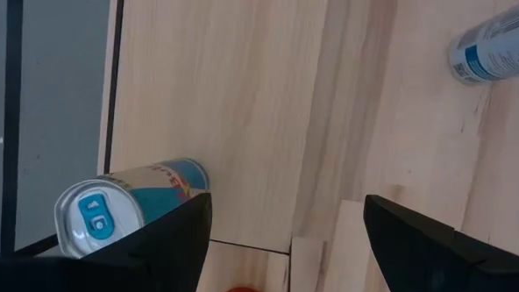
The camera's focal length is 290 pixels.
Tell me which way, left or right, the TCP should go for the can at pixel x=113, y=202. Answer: left
